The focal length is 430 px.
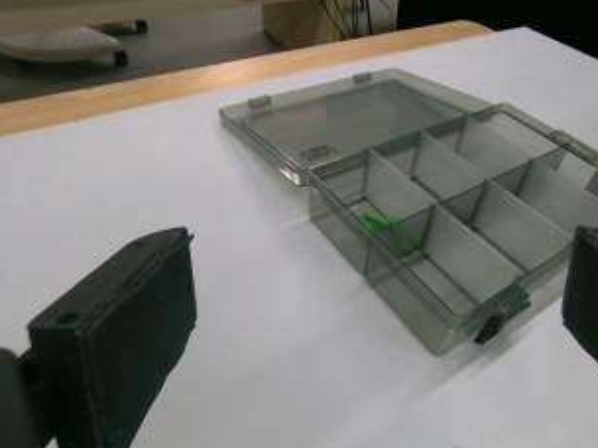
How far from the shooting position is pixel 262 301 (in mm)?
244

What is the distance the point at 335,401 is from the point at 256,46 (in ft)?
6.452

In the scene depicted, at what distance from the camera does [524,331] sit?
0.761 feet

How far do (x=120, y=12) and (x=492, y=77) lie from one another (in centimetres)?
117.0

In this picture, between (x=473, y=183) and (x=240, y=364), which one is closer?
(x=240, y=364)

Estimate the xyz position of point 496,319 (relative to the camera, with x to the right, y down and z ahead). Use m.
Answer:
(0.099, 0.048, 0.205)

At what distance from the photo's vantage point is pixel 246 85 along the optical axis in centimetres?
42.8

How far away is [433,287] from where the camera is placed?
0.827 ft

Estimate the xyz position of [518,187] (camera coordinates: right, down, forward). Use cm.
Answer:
(15.9, -2.6, 29.6)

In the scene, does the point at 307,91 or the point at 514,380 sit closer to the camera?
the point at 514,380

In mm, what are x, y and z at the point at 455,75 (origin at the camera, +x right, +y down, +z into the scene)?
(177, -169, 469)

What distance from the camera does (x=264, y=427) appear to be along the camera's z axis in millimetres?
195

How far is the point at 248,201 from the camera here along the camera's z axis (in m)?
0.304

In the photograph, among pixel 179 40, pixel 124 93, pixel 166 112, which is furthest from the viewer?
pixel 179 40

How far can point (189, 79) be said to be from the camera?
18.65 inches

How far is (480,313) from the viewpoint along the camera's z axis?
0.643 feet

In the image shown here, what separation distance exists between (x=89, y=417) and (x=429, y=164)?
0.927 feet

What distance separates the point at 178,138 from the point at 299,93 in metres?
0.122

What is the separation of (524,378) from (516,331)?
28mm

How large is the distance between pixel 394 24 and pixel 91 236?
187.8 cm

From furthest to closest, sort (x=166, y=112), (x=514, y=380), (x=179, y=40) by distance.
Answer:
(x=179, y=40) > (x=166, y=112) > (x=514, y=380)

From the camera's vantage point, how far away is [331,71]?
1.508 feet

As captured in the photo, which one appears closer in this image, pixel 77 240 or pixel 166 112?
pixel 77 240
